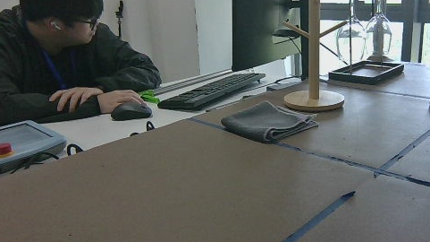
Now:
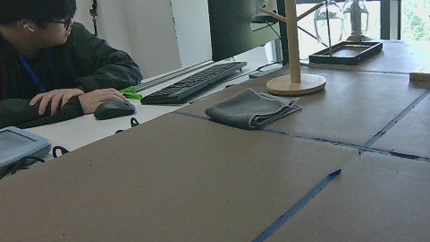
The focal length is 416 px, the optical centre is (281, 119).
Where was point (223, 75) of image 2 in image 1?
[241, 85]
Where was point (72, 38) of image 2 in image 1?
[97, 38]
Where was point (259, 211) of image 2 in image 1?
[269, 228]
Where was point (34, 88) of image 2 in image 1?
[55, 84]
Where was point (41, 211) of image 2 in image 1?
[50, 208]
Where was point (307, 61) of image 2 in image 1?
[326, 77]
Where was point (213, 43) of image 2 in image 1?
[234, 53]
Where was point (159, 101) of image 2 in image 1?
[176, 107]
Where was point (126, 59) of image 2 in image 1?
[147, 62]
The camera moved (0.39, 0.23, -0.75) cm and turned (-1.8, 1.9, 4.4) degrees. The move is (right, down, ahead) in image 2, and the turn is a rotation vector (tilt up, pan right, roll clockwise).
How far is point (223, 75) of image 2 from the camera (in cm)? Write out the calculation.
Match in image 1: (241, 85)
Lens distortion: small
With the camera's turn undone = (241, 85) rotated by (1.8, -1.9, -4.4) degrees = (224, 75)
Parallax in x = 224 - 223 = 1 px, too small to triangulate
Depth ≈ 140.6 cm
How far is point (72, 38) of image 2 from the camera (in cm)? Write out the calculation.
Match in image 1: (97, 38)
Lens distortion: small
With the camera's turn undone = (97, 38) rotated by (1.8, -1.9, -4.4) degrees = (73, 38)
Parallax in x = 73 - 72 = 1 px, too small to triangulate
Depth ≈ 135.0 cm
